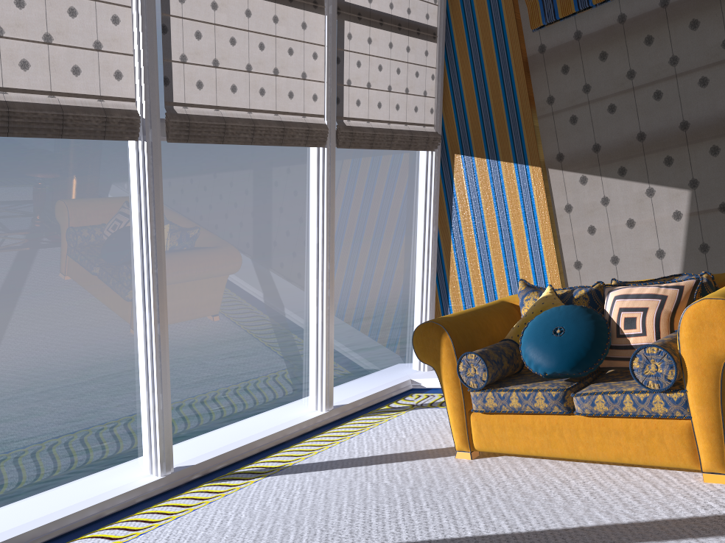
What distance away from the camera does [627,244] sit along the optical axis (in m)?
5.09

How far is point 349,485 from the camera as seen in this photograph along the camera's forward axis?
12.0 ft

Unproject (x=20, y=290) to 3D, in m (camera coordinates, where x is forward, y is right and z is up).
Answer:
(23.07, -11.98, -0.66)

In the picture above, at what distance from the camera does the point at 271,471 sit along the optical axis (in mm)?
4186

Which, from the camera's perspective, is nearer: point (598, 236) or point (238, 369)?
point (598, 236)

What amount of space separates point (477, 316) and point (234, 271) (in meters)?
24.5

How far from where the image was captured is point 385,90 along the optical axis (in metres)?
5.43

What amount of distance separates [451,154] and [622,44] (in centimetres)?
171

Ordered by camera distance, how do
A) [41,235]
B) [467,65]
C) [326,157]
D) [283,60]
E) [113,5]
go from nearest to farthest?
[113,5] < [283,60] < [326,157] < [467,65] < [41,235]

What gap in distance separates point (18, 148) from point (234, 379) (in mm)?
12093

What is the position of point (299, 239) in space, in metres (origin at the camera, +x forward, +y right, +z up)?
(29.14, -2.80, 1.42)

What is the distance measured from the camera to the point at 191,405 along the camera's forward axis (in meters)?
26.7

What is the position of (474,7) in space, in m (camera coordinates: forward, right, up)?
(5.69, 0.98, 2.30)

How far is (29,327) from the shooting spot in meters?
23.1

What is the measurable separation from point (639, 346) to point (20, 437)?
24282 mm

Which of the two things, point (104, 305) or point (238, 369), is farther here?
point (238, 369)

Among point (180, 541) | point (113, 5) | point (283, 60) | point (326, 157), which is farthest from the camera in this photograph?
point (326, 157)

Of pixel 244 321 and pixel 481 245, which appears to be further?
pixel 244 321

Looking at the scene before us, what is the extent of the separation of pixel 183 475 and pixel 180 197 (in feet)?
78.1

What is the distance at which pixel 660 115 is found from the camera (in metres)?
4.82

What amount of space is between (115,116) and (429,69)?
308cm

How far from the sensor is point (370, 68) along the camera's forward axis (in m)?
5.27

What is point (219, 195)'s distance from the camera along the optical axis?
2769cm
